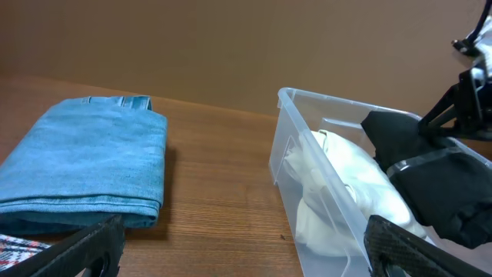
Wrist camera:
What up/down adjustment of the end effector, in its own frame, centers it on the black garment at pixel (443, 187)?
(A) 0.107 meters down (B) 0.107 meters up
A

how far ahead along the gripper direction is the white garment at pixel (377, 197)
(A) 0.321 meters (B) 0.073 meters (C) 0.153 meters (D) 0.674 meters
C

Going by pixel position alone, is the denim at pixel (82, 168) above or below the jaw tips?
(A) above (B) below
A

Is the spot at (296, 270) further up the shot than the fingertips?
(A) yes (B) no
B

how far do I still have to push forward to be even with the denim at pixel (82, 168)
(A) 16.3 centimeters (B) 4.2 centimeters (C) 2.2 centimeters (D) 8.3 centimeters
A

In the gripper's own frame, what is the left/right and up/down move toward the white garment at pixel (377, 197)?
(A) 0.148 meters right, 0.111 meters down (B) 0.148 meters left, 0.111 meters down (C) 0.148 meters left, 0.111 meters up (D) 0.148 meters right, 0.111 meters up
A

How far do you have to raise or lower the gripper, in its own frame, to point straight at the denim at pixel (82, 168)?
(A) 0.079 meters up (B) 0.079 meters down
B

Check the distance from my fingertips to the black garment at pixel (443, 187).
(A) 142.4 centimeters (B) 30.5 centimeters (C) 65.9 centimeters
B

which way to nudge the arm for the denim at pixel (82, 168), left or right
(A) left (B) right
A

